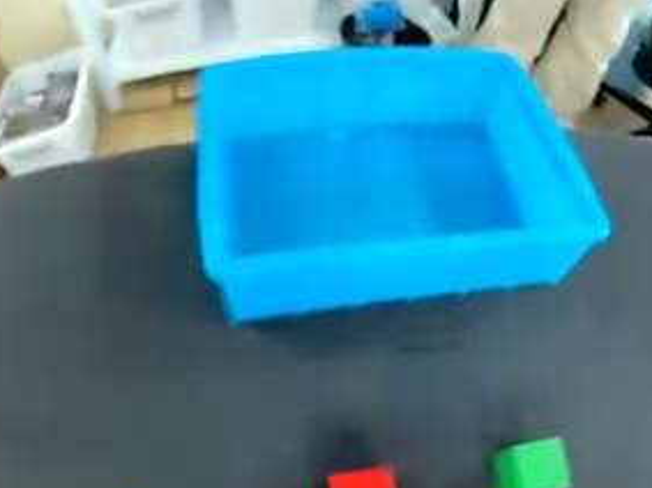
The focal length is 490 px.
Question: What's the depth of the surface at (570, 417) in this frame?
Answer: Roughly 261 millimetres

Question: Can you see whether the surface at (104, 397) or the surface at (160, 120) is farther from the camera?
Answer: The surface at (160, 120)

Question: Give the depth of the surface at (508, 473) relative to the camera.
Answer: Roughly 228 millimetres

Question: Which one is less deep in the scene, the surface at (67, 72) or the surface at (625, 256)?
Answer: The surface at (625, 256)

Question: Distance from the surface at (508, 473) to the surface at (104, 397)?
Answer: Roughly 238 millimetres

Question: Camera-to-surface at (116, 387) range?
Answer: Roughly 263 millimetres

